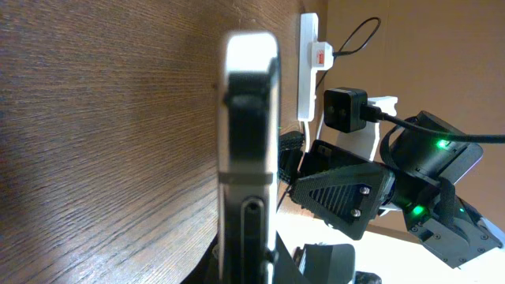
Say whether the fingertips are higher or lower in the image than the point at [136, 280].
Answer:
higher
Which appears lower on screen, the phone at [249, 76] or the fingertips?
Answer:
the fingertips
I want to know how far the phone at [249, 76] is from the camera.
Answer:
~53 millimetres
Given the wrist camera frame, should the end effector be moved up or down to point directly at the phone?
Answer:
up
